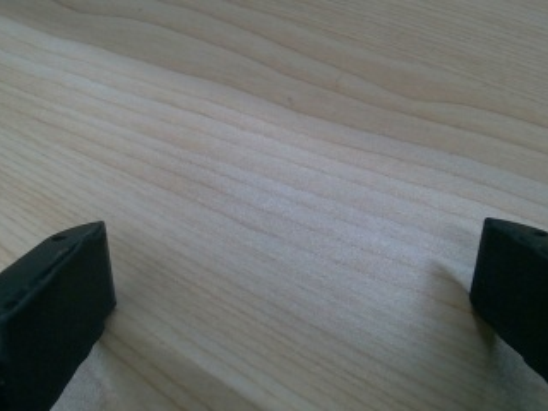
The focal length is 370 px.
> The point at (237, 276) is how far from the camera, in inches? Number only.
3.9
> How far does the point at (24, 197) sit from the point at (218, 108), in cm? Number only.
6.5
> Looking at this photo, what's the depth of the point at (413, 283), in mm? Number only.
100
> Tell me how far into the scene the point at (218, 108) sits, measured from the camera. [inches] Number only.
4.9
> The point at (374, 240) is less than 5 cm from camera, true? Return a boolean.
False
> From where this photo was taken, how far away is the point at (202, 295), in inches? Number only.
3.8
